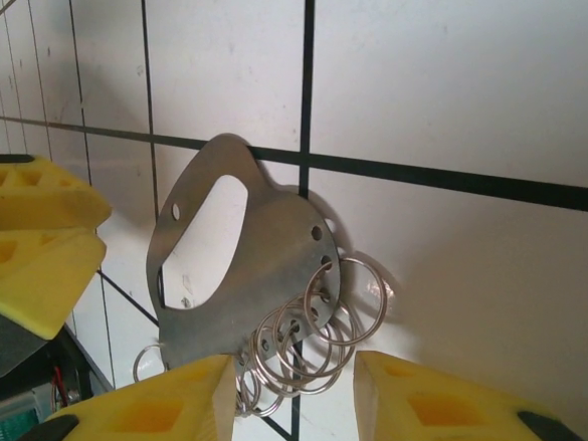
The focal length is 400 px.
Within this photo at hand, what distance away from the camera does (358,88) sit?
9.6 cm

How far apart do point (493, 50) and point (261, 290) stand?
0.313ft

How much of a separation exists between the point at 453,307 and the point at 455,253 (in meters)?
0.012

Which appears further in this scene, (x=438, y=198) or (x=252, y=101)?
(x=252, y=101)

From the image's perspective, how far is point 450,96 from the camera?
0.081 meters

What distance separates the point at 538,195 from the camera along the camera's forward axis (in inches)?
2.83

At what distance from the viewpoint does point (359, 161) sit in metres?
0.100

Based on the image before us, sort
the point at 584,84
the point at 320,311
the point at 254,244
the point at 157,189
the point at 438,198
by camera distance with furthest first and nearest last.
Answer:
the point at 157,189 > the point at 254,244 > the point at 320,311 > the point at 438,198 > the point at 584,84

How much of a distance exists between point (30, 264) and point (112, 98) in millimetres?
117

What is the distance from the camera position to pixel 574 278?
0.070 meters

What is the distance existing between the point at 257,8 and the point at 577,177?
94mm

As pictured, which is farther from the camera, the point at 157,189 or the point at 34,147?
the point at 34,147

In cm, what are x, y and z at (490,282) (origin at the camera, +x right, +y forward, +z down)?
(4.0, 8.1, 1.3)

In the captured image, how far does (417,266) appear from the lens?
0.092 meters

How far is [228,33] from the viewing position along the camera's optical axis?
129 millimetres

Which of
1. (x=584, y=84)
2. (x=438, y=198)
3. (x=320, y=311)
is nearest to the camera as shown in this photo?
(x=584, y=84)

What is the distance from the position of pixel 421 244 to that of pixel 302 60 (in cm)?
5.8

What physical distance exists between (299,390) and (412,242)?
61 mm

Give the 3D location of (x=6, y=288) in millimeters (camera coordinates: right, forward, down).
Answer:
(-90, 121, 21)

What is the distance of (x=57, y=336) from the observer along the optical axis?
38.8 cm

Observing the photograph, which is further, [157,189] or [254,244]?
[157,189]

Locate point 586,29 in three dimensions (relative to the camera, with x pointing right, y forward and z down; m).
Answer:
(0.046, 0.064, -0.030)

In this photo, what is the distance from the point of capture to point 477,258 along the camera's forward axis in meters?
0.082
